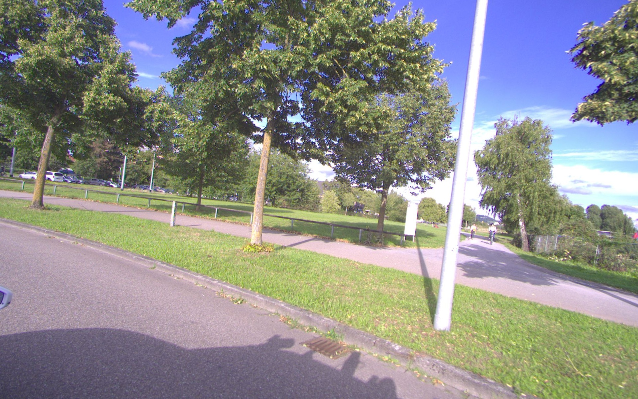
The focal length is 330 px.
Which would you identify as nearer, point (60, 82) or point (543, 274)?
point (543, 274)

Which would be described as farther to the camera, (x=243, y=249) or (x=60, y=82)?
(x=60, y=82)

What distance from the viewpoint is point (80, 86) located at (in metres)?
11.9

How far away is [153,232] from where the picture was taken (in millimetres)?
10496

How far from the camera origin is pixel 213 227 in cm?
1416

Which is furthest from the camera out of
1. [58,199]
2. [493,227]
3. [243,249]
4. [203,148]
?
[493,227]

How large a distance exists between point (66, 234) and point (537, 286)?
12231 millimetres

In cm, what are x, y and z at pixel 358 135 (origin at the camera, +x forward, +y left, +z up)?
(842, -97, 180)

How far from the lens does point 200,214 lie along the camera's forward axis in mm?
17898

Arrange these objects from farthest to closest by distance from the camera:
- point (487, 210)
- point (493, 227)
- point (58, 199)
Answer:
point (487, 210)
point (493, 227)
point (58, 199)

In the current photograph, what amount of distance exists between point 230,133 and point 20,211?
8415 millimetres

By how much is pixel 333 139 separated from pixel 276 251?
3.33 m

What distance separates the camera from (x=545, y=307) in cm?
659

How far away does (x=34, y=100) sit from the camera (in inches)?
499

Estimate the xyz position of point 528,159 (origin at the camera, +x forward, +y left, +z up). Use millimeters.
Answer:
(28778, -18294, 4159)

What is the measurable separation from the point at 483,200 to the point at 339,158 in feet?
89.7

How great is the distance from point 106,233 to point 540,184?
31.1m

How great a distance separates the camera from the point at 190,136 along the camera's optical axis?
9.42 m

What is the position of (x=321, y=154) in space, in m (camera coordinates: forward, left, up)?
(9.15, -0.03, 1.46)

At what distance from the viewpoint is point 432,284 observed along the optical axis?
7627 mm

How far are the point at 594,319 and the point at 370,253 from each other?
6364 millimetres

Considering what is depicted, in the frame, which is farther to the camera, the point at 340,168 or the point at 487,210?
the point at 487,210

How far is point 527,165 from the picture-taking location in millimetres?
27875
